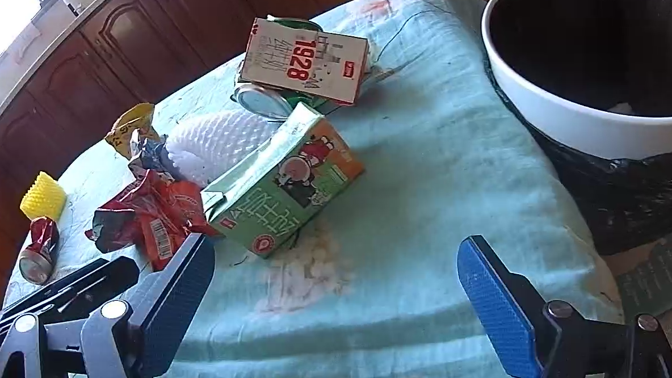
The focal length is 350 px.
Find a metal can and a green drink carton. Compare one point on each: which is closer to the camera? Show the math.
Metal can: pixel (43, 253), depth: about 33.4 cm
Green drink carton: pixel (261, 202), depth: about 18.4 cm
Comparison: 18.4 < 33.4
Closer to the camera: green drink carton
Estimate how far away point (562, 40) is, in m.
0.251
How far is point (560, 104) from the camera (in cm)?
14.0
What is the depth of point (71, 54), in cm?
115.7
